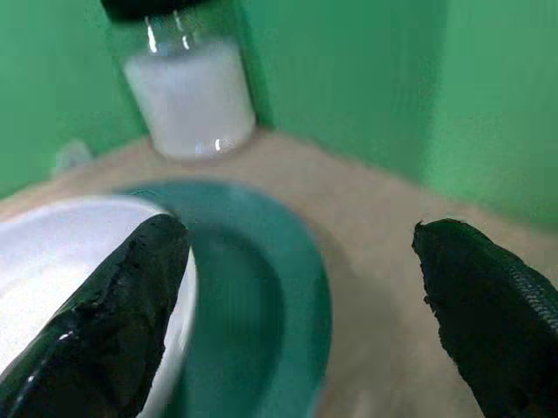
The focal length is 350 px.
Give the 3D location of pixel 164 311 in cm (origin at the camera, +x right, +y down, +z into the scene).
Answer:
(-2.6, 2.4, 8.0)

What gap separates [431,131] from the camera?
0.21 m

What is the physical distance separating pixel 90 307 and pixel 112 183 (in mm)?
310

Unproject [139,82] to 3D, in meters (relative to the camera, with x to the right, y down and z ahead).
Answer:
(-0.111, -0.100, 0.282)

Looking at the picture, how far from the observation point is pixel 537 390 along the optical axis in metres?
0.06

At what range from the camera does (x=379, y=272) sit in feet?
0.68

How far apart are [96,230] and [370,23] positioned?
0.19m

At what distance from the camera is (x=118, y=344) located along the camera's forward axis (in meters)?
0.06

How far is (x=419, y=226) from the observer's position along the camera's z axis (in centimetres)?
9.9

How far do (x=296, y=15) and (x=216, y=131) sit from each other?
0.373ft

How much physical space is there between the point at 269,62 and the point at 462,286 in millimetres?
256

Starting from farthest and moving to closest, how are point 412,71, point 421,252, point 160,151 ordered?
point 160,151, point 412,71, point 421,252

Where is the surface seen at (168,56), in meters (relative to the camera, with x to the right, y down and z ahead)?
(-0.084, -0.115, 0.269)

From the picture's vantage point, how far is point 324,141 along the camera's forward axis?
28.2 cm

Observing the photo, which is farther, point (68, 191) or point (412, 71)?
point (68, 191)

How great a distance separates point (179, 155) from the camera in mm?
312

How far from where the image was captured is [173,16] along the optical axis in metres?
0.26

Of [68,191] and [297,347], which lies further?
[68,191]

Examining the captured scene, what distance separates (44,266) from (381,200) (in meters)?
0.21

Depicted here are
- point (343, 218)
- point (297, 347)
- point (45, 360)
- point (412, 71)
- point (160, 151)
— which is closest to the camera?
point (45, 360)

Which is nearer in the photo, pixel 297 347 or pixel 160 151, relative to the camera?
pixel 297 347

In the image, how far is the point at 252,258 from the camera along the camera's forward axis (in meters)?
0.20

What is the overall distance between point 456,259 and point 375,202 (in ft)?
0.59
